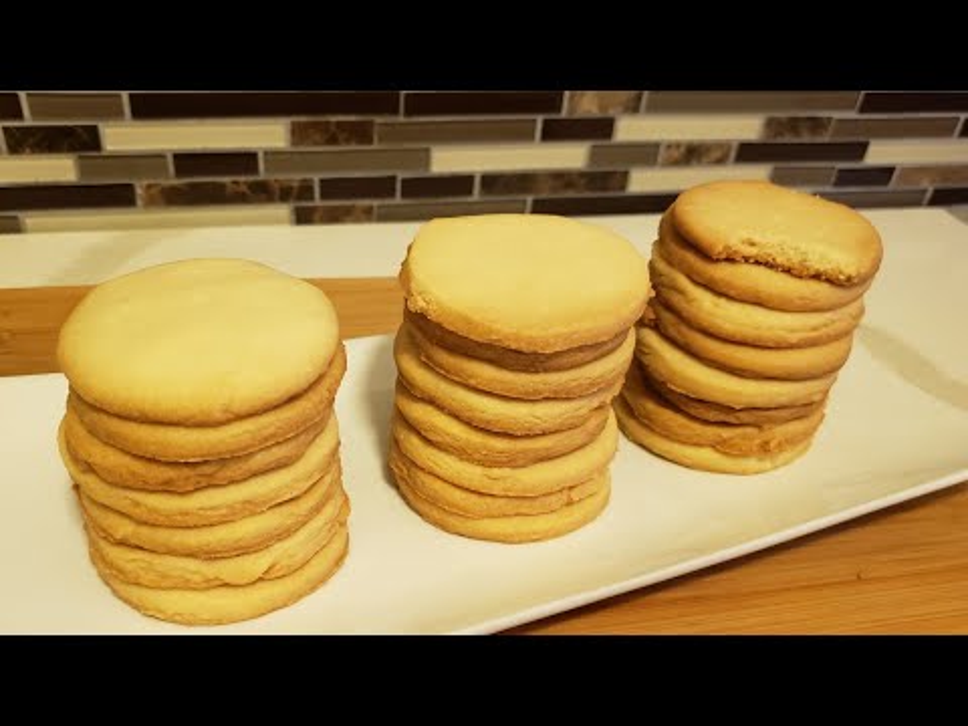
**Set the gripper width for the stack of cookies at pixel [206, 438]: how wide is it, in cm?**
7.1

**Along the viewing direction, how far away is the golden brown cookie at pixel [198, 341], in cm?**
36.6

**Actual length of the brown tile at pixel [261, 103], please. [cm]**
9.7

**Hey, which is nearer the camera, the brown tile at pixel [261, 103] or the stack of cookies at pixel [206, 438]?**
stack of cookies

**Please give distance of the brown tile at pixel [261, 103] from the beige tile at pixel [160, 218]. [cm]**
6.3

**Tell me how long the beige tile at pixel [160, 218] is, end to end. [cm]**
10.2

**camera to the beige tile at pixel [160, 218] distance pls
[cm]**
55.4

